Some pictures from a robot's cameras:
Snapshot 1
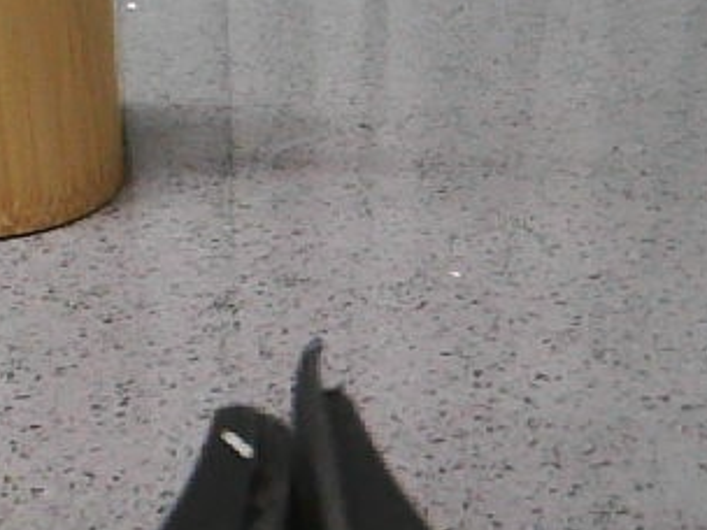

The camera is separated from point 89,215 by 0.360 meters.
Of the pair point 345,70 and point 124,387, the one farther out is point 345,70.
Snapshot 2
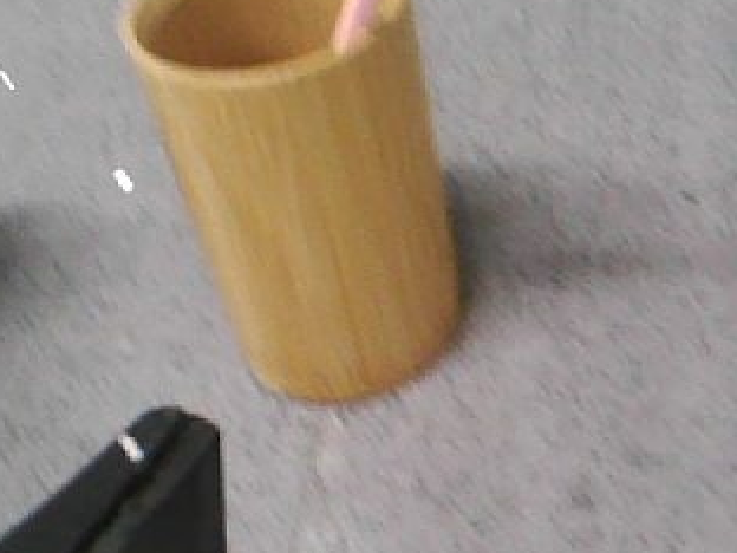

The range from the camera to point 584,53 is 0.506 meters.
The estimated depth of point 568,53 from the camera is 0.508 meters.
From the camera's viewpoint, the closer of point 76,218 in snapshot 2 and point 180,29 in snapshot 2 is point 180,29 in snapshot 2.
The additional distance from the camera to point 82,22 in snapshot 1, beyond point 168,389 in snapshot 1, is 0.053 meters.
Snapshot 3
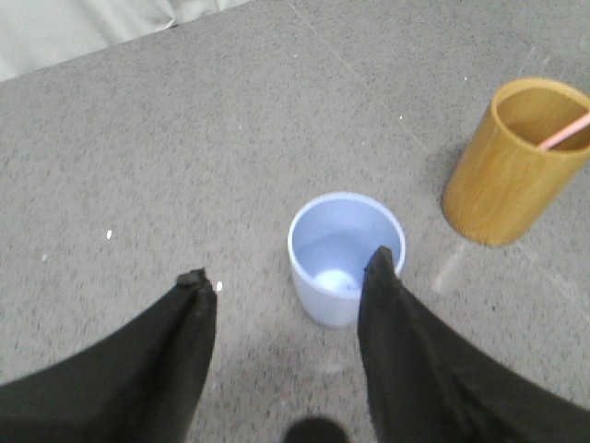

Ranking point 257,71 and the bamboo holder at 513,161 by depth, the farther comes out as point 257,71.
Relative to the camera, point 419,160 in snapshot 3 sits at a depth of 0.477 meters.
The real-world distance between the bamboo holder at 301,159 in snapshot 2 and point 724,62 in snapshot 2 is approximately 0.244 meters.
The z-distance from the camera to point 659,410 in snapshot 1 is 0.277 meters.
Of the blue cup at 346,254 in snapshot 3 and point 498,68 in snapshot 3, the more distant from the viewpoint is point 498,68 in snapshot 3.
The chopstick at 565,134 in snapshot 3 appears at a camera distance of 0.343 meters.
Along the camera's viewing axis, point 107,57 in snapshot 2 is 0.574 meters out.
